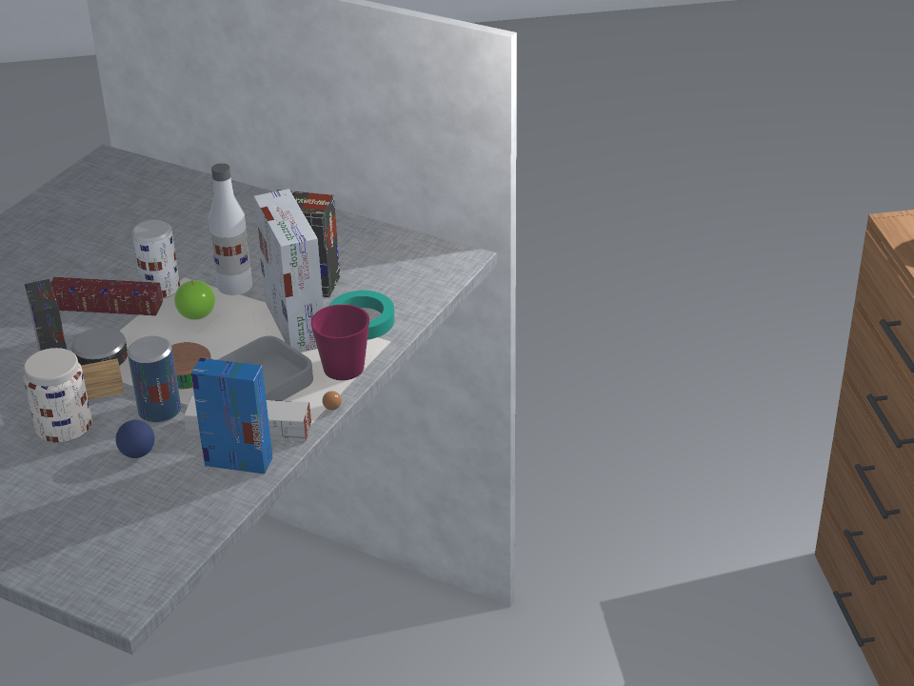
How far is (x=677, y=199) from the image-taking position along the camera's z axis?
4.655 meters

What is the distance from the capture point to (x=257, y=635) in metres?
3.273

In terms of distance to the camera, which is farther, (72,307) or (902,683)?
(902,683)

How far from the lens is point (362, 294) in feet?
8.613

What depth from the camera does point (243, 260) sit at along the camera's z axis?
264.5 cm

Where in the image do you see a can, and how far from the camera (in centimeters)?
(156,255), 261.5 centimeters

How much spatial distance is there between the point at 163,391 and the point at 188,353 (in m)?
0.134

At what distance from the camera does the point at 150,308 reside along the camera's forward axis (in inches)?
103.15

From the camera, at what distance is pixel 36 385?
2305mm

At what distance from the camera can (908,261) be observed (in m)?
2.801

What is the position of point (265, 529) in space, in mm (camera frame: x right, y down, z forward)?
(-431, 419, 3535)

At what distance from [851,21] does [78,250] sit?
3.646 m

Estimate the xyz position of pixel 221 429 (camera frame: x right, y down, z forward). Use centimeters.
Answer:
(-33.9, 12.4, 226.4)

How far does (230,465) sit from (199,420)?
87 mm

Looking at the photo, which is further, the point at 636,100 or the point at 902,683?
the point at 636,100

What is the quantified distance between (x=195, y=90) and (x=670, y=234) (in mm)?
1898

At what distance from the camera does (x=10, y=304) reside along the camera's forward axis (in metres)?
2.666
